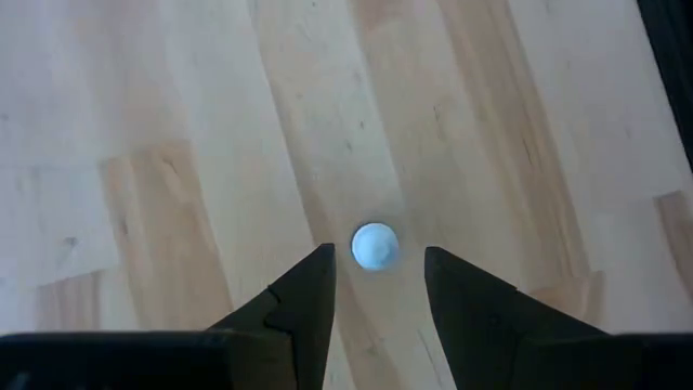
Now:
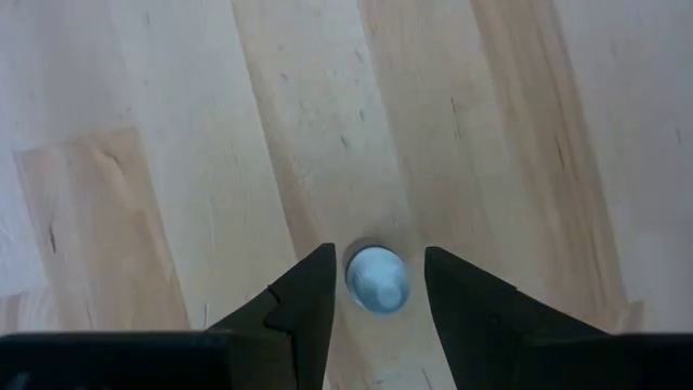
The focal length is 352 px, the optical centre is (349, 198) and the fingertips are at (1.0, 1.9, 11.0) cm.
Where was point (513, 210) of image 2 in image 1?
[489, 198]
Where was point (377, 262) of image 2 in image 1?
[377, 234]
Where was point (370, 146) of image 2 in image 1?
[369, 150]
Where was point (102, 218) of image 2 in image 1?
[161, 210]
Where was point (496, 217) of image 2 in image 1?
[475, 204]
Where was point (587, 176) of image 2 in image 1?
[551, 169]
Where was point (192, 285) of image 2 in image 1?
[230, 262]
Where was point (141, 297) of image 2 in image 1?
[191, 271]
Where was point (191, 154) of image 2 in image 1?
[229, 158]
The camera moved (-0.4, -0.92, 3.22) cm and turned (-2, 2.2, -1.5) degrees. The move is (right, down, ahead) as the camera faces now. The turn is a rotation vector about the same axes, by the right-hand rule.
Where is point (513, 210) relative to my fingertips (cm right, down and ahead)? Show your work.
Same point in image 1: (489, 198)
Lens distortion: small
With the camera's turn undone = (489, 198) rotated by (2, -2.2, 1.5) degrees = (474, 189)
Shift in x = 474 - 513 = -39 px
Pixels from centre = 474 - 349 = 125 px
Depth = (focal length * move right - pixels from centre * move ahead) / shift = (352 * (-0.4) - 125 * 3.22) / (-39) = (-140.8 - 402.5) / (-39) = -543.3 / (-39) = 13.9 cm
Right of the camera = (x - centre x) * depth / focal length = (513 - 349) * 13.9 / 352 = 6.5 cm
Down from the camera = (y - centre y) * depth / focal length = (210 - 198) * 13.9 / 352 = 0.5 cm
Offset = (right, down, depth) - fingertips = (6.5, 0.5, 13.9) - (1.0, 1.9, 11.0) = (5.5, -1.4, 2.9) cm
Between the fingers? no
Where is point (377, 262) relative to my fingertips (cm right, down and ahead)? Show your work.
Same point in image 1: (377, 234)
Lens distortion: small
With the camera's turn undone = (377, 234) rotated by (2, -2.2, 1.5) degrees = (363, 222)
Shift in y = 222 - 262 = -40 px
Pixels from centre = 222 - 198 = 24 px
Depth = (focal length * move down - pixels from centre * move ahead) / shift = (352 * (-0.92) - 24 * 3.22) / (-40) = (-323.84 - 77.28) / (-40) = -401.12 / (-40) = 10.0 cm
Right of the camera = (x - centre x) * depth / focal length = (377 - 349) * 10.0 / 352 = 0.8 cm
Down from the camera = (y - centre y) * depth / focal length = (262 - 198) * 10.0 / 352 = 1.8 cm
Offset = (right, down, depth) - fingertips = (0.8, 1.8, 10.0) - (1.0, 1.9, 11.0) = (-0.2, -0.1, -1.0) cm
Between the fingers? yes
